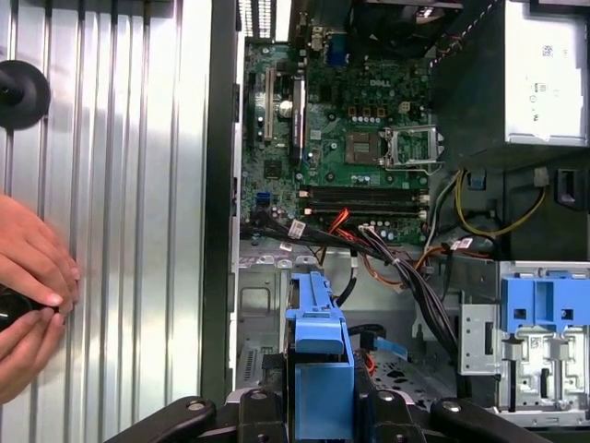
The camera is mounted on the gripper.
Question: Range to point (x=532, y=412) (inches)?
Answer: 12.4 inches.

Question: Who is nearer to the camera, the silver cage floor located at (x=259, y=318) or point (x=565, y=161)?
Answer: Point (x=565, y=161).

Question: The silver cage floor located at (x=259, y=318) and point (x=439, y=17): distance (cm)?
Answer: 37.9 centimeters.

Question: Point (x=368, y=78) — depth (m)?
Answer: 0.458 meters.

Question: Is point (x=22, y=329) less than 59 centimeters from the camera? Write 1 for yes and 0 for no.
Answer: 1

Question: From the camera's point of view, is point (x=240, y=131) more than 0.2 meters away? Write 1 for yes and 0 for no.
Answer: 1

